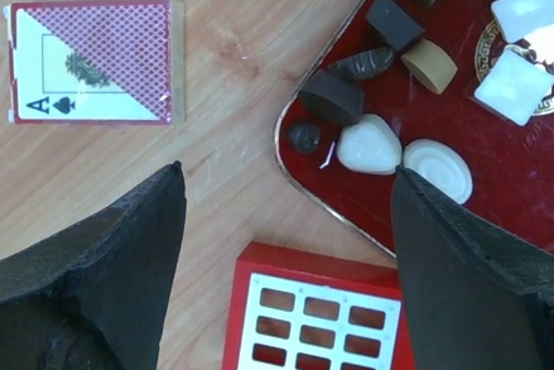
[request] Would the white block @ (x=544, y=3) overhang the gripper more than the playing card @ (x=95, y=49) does?
[reply] no
[request] Suppose a robot drags the playing card @ (x=95, y=49) a little to the left. Relative to the image, is that away from the centre or toward the centre?
[reply] away from the centre
[request] Hooking the playing card @ (x=95, y=49) and towing it leftward across the picture would take it which way, toward the centre or away from the centre?
[reply] away from the centre
